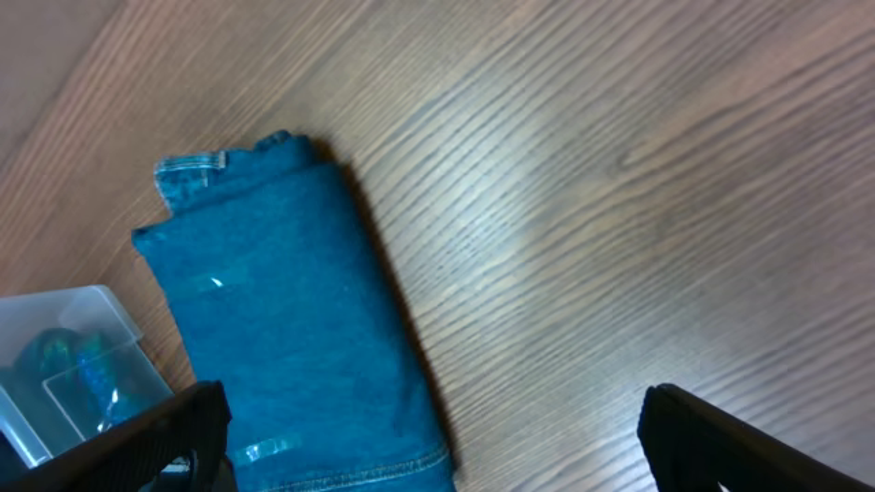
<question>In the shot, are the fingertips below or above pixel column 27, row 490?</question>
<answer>Above.</answer>
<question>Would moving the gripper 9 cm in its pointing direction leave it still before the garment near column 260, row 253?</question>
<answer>Yes.</answer>
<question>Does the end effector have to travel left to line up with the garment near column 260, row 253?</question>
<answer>Yes.</answer>
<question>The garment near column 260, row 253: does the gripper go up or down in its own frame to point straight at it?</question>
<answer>Down.</answer>
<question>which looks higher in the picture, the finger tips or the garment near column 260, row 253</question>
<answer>The garment near column 260, row 253.</answer>
